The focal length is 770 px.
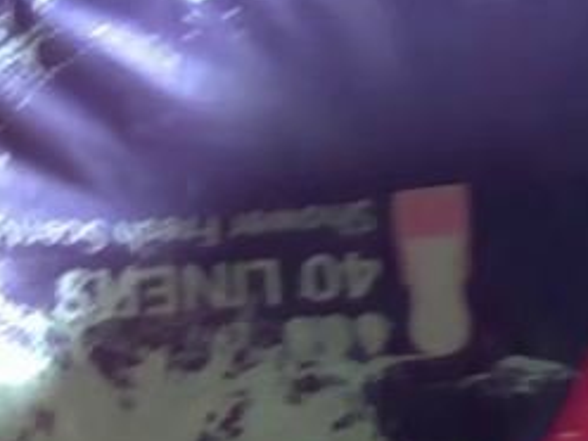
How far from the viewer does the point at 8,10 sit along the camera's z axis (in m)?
0.086

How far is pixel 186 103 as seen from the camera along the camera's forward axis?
0.085 m

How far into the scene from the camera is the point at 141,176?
0.084 meters

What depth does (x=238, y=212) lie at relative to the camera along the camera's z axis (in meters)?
0.086

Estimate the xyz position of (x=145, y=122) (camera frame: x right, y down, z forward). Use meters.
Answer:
(-0.016, -0.011, 0.085)

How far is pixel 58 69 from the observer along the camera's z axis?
0.279ft

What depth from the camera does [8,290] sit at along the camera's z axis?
8.5 cm

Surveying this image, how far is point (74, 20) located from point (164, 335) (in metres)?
0.037

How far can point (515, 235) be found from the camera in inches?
3.47

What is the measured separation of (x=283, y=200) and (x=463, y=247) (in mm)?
21

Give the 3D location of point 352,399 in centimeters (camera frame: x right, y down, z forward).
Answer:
(0.7, 2.1, 8.8)

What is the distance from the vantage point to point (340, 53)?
0.086 metres

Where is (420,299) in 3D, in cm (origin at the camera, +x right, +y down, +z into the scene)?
(1.4, 0.9, 8.8)

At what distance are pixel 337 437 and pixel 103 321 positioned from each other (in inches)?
1.18

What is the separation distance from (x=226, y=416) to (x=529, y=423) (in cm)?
3.5

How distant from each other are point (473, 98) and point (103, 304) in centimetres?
4.7

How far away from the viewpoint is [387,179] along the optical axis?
0.284 feet
